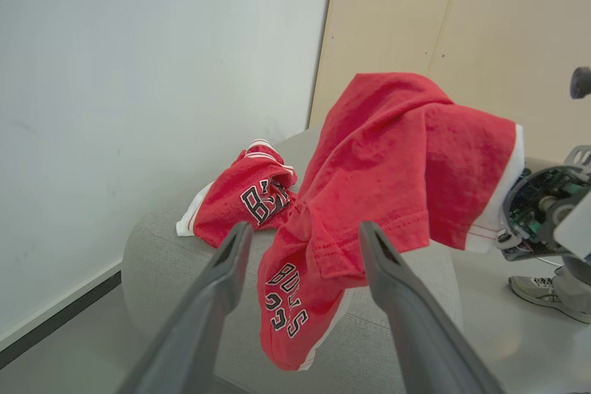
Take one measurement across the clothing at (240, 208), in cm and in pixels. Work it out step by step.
Real size: about 16.1 cm
Opposite edges: (206, 241), (286, 165)
Size in the image = sqrt((286 - 206)^2 + (241 - 165)^2) = 110 px
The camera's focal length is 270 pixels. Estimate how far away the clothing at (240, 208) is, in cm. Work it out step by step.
Depth = focal length * real size / size in the image = 270 * 16.1 / 110 = 39.5 cm
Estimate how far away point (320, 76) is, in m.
1.413
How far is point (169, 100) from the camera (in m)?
0.676
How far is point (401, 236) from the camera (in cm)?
14.4
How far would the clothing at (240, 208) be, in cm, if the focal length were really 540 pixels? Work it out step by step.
Depth = focal length * real size / size in the image = 540 * 16.1 / 110 = 79.0 cm
